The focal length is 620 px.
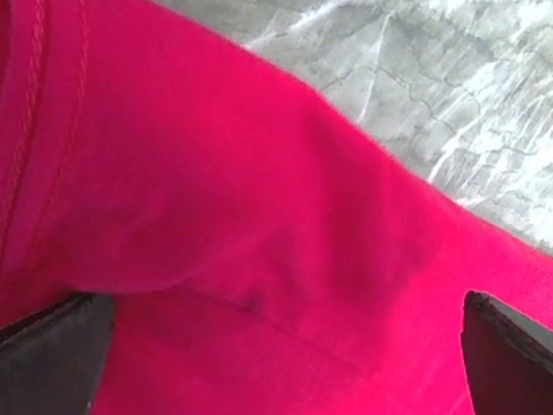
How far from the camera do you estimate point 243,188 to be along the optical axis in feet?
0.49

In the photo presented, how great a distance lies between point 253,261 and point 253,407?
0.05m

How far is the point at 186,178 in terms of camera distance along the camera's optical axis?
0.468 ft

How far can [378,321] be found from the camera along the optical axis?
0.19m

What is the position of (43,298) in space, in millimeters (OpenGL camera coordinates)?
(-52, -20, -141)

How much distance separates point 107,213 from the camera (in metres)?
0.14

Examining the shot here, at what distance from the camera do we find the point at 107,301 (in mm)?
153

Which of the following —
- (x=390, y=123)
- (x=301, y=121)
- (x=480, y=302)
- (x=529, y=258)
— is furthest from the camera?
(x=529, y=258)

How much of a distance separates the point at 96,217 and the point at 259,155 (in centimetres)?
4.0

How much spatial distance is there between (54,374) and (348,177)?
0.09m

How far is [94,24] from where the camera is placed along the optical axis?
0.406ft

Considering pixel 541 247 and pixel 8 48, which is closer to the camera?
pixel 8 48

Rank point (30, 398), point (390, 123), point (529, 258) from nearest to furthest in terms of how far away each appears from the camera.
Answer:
point (30, 398), point (390, 123), point (529, 258)

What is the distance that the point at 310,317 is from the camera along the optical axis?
17.9 cm

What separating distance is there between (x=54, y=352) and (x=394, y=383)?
0.12 m

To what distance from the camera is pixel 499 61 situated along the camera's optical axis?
0.600 ft

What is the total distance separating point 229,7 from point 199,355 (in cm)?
8.9

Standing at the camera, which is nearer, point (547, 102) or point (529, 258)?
point (547, 102)

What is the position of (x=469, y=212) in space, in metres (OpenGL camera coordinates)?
(0.063, -0.002, -0.201)

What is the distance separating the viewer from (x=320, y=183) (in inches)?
6.39

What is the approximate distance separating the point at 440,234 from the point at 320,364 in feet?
0.18

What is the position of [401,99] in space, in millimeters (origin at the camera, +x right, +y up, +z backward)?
(35, 30, -172)

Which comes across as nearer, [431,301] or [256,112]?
[256,112]
